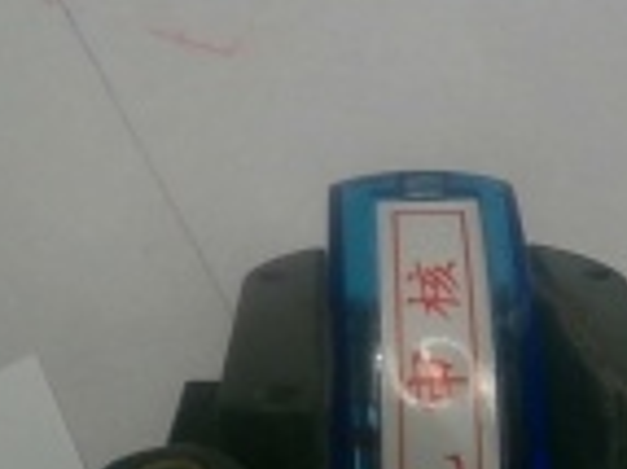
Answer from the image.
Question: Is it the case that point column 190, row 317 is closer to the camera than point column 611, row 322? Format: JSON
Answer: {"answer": false}

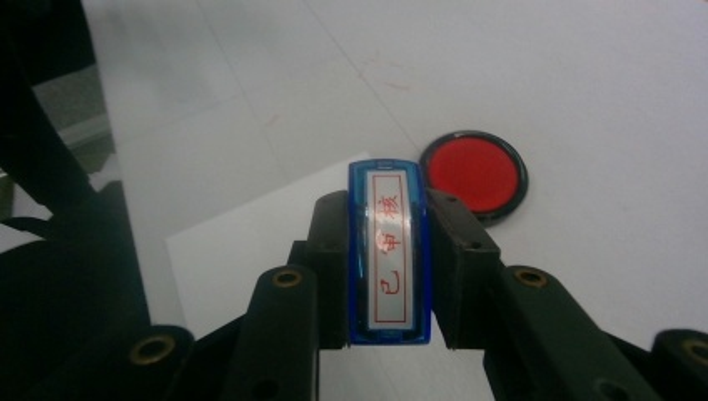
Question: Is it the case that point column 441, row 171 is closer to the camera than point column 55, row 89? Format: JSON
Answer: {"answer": true}

